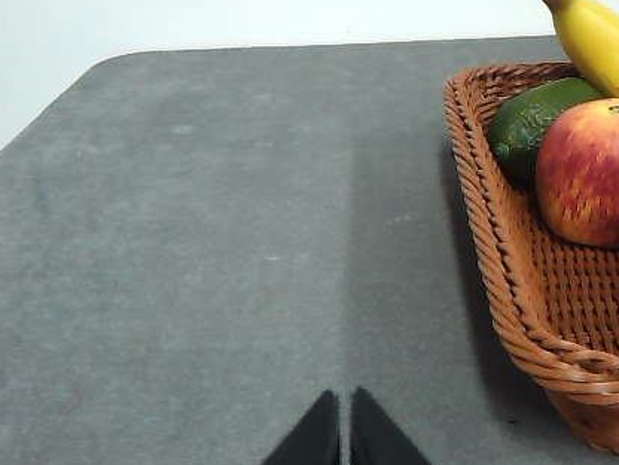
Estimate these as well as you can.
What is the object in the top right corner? It is a yellow banana.
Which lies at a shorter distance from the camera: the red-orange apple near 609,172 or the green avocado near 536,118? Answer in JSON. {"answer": "red-orange apple"}
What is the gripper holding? The gripper isn't holding anything.
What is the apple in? a brown woven basket
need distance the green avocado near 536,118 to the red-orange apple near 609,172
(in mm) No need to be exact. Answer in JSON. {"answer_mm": 76}
